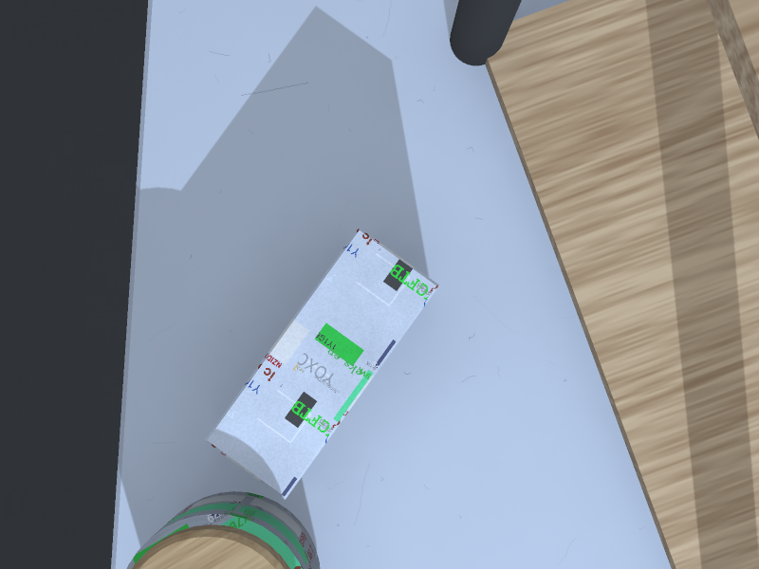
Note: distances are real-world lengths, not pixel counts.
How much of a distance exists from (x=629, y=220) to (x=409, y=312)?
4.20 inches

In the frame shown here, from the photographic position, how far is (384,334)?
1.532 ft

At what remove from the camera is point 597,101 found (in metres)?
0.527

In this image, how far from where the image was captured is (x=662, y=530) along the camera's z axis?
52.1 centimetres

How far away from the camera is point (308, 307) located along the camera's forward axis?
1.533 feet

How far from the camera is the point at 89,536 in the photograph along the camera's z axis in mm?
1150

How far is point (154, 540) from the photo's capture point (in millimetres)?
457

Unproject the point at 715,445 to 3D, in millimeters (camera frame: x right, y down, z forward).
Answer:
(124, 59, 522)

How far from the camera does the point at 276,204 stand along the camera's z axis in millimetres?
537

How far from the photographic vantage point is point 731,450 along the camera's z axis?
52.2 cm

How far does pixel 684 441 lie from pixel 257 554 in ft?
0.572

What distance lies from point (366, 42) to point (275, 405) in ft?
0.506

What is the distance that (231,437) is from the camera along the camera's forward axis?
1.527 feet

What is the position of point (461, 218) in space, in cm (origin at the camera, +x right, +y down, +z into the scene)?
(3.1, -2.5, 53.7)

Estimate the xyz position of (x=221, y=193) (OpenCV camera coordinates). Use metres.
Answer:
(-0.060, -0.034, 0.537)

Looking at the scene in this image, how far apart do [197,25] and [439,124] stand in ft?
0.328

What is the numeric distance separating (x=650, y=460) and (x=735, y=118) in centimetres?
13.1

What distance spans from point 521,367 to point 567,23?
0.130 metres
